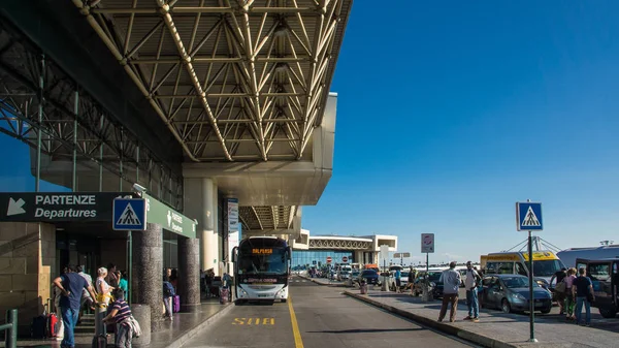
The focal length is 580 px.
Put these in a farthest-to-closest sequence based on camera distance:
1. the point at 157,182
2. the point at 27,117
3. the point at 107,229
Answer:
the point at 157,182
the point at 107,229
the point at 27,117

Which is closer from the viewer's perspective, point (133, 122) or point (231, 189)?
point (133, 122)

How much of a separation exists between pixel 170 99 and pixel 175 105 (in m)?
0.69

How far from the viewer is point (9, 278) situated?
43.1 ft

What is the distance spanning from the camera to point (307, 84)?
78.9 feet

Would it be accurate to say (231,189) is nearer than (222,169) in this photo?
No

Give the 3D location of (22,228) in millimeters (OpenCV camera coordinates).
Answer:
(-6583, 1253, 13320)

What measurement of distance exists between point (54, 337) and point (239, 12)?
1013 centimetres

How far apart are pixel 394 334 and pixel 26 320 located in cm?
896

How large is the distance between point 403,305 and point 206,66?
518 inches

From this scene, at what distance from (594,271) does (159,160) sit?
21.0 metres

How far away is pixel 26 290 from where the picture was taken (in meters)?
13.2

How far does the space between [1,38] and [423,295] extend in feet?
64.8

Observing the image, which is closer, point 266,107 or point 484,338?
point 484,338

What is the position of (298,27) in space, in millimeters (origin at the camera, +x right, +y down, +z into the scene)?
(-404, -5469, 21703)

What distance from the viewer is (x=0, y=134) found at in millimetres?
14531

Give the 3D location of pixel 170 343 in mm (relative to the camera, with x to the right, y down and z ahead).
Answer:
(-3056, 3727, 12805)

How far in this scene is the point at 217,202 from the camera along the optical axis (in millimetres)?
41062

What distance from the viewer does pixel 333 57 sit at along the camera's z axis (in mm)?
23531

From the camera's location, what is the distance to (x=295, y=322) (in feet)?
62.2

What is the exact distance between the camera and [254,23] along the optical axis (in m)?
21.1

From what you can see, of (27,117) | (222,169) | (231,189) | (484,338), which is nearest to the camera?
(484,338)

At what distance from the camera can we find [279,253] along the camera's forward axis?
28766mm
